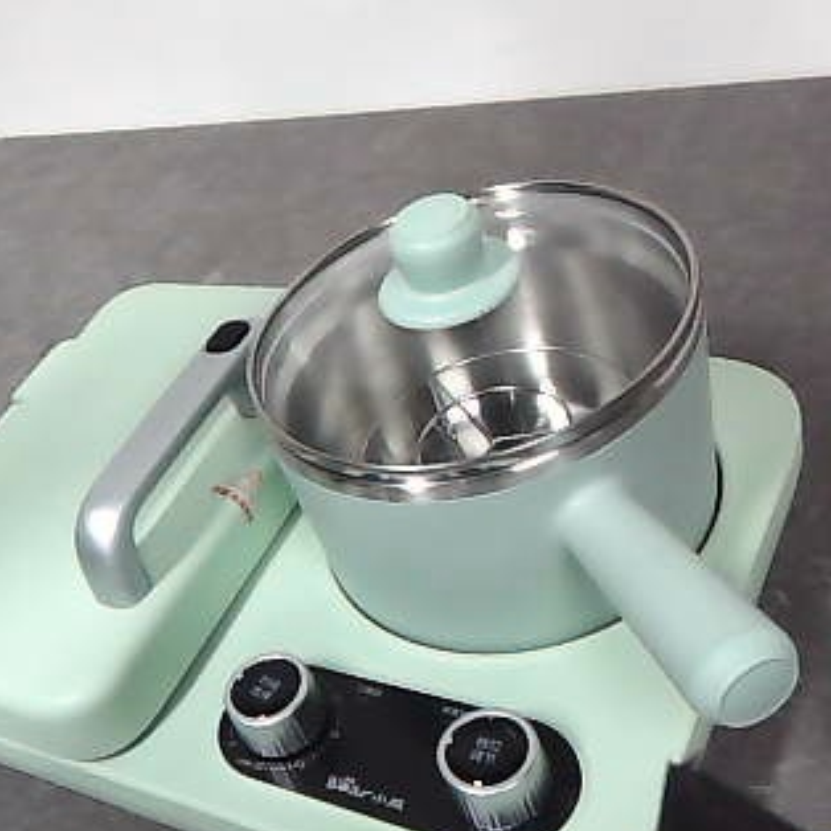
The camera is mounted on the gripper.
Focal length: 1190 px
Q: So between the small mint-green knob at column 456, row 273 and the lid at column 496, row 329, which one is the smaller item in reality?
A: The small mint-green knob
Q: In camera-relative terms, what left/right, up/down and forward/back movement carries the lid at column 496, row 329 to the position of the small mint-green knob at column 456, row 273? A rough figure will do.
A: Left by 19 mm, up by 13 mm, back by 32 mm
